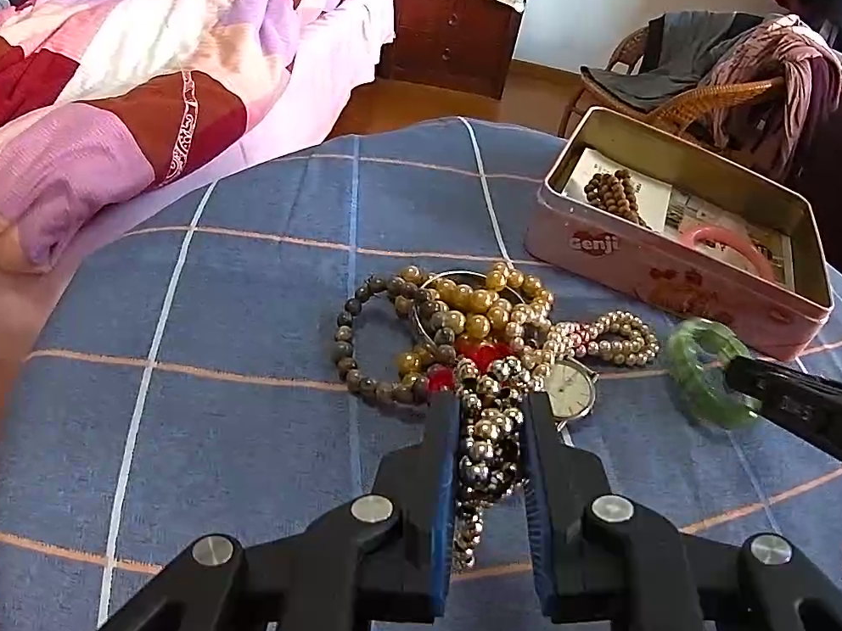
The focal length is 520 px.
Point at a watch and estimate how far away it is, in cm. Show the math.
Location: (571, 387)
Opposite edges: (554, 363), (586, 414)
Size in pixels = sqrt((586 - 554)^2 + (414 - 363)^2) = 60 px
Real size ≈ 2.8 cm
Distance = focal length * real size / size in pixels = 520 * 2.8 / 60 = 24.3 cm
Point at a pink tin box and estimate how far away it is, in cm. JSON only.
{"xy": [590, 242], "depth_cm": 30.1}
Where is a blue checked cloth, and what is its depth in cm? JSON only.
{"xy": [180, 402], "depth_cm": 18.2}
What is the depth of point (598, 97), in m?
1.243
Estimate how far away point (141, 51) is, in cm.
59.4
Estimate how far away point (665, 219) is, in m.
0.380
